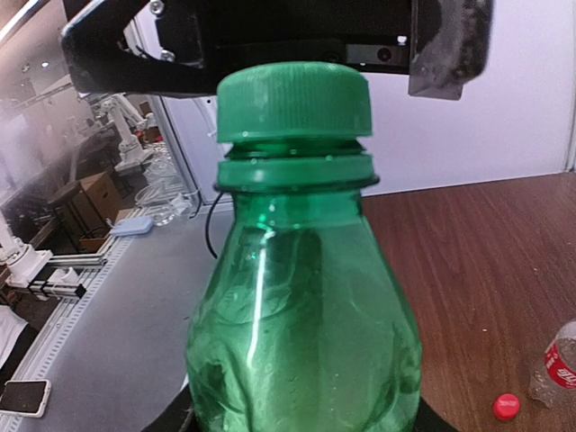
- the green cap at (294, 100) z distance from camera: 0.051 m.
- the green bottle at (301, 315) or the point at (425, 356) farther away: The point at (425, 356).
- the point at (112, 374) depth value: 0.396 m.
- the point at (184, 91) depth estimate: 0.090 m.
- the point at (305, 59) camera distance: 0.111 m.
